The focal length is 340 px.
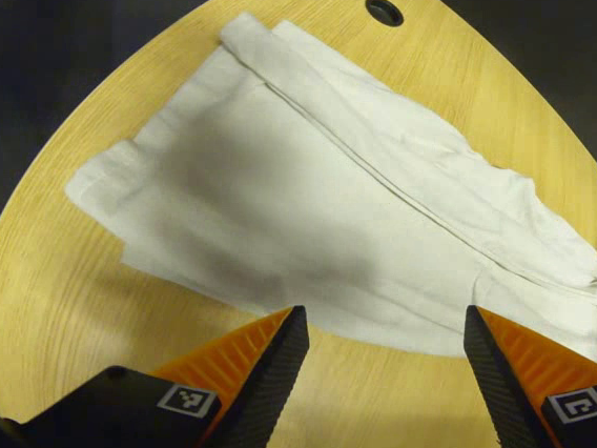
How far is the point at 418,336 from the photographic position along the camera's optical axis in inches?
9.87

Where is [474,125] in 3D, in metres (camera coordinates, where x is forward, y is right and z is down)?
(0.338, 0.203, -0.130)

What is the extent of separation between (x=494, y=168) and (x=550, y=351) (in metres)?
0.302

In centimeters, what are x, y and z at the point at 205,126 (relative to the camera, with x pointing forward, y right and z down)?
(21.5, -6.6, -7.1)

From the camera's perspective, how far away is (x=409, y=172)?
0.275 m

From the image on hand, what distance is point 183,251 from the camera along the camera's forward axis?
202 mm

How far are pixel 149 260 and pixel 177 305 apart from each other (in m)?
0.034

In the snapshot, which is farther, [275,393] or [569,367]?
[275,393]

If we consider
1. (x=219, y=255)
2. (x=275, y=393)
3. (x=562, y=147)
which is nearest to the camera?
(x=275, y=393)

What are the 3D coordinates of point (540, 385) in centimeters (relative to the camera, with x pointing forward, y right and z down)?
(7.1, 6.6, 5.9)

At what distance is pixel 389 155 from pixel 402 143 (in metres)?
0.029

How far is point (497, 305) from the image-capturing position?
0.284 m

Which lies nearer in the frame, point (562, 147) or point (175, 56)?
point (175, 56)

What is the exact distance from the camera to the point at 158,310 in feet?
0.616

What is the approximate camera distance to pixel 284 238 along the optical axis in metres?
0.229

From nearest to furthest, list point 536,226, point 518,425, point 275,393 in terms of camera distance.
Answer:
point 518,425 → point 275,393 → point 536,226

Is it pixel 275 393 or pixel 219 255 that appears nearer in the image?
pixel 275 393

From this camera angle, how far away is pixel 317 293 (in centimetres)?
23.0

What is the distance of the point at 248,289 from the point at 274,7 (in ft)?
0.933

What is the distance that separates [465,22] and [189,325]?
0.567 metres

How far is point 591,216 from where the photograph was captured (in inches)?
17.31

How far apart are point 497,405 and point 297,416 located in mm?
161

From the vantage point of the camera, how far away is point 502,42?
38.5cm
